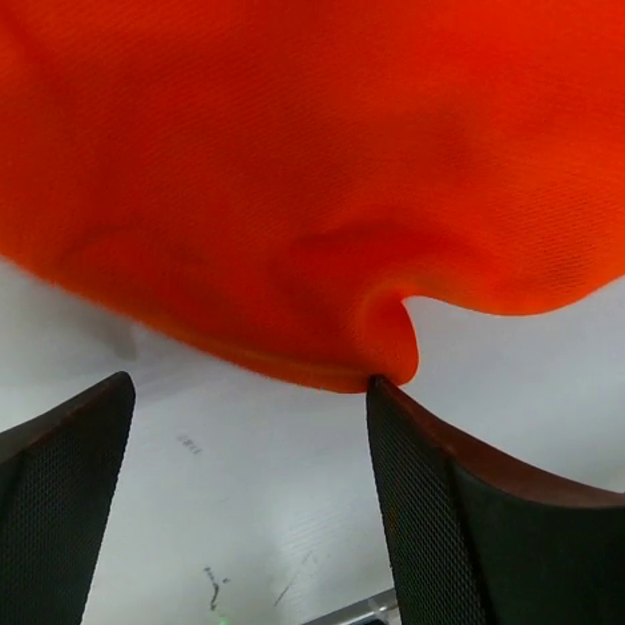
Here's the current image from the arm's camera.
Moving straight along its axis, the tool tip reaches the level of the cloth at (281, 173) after 0.025 meters.
